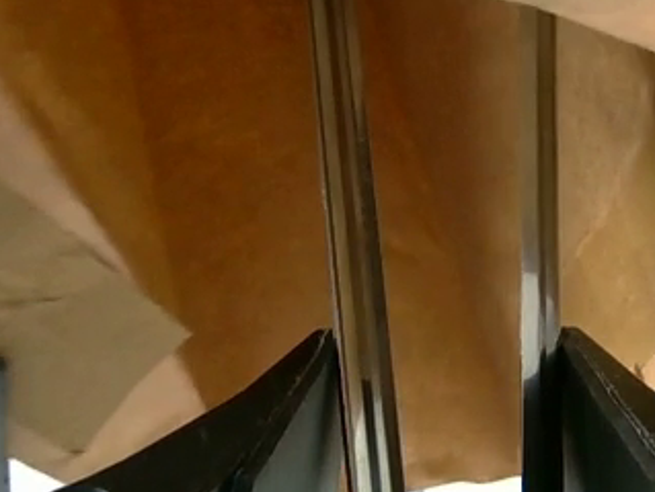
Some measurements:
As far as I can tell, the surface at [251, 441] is 9.5 cm from the camera.
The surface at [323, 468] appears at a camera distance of 12.3 cm.
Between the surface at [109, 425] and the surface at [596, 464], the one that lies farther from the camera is the surface at [109, 425].
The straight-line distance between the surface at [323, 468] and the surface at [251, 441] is 3.2 cm.
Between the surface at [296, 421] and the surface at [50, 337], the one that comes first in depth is the surface at [296, 421].
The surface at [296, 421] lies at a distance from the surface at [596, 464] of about 4.2 cm.
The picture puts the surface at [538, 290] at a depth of 14.0 cm.
